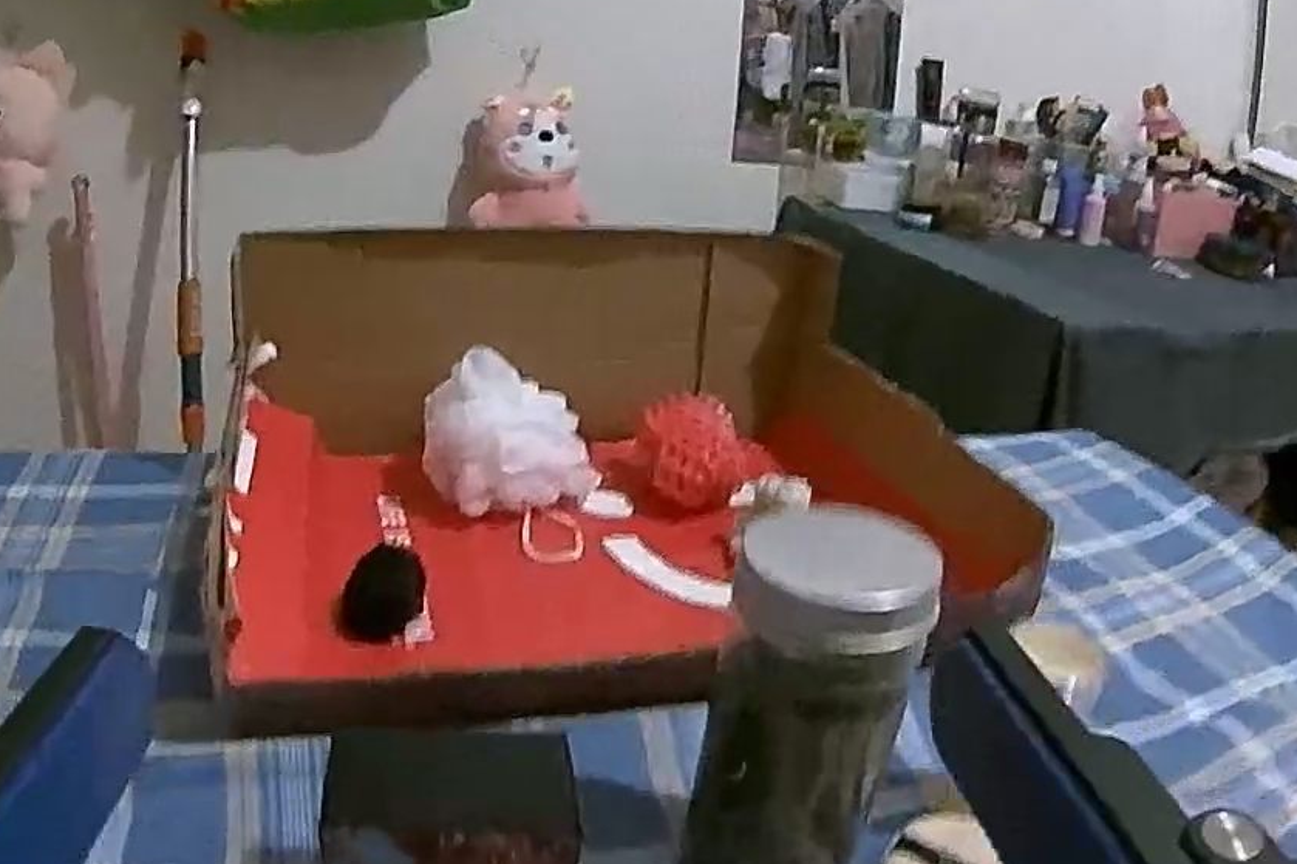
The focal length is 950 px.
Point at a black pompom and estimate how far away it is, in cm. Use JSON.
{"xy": [384, 591], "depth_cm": 38.4}
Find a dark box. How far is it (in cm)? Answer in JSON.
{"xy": [453, 838], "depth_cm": 22.1}
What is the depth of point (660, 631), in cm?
41.0
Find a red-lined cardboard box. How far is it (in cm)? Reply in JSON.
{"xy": [925, 490], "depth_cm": 47.3}
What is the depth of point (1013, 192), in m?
1.354
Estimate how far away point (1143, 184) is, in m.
1.354
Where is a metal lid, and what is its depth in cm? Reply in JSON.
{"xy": [838, 558], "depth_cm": 24.2}
